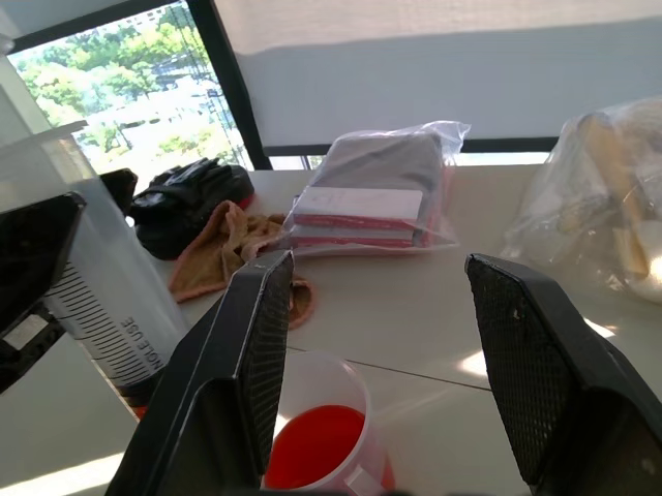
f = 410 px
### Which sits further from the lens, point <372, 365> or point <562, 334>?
point <372, 365>

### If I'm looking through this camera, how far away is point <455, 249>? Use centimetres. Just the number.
48.8

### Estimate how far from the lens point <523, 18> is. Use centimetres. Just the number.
69.0

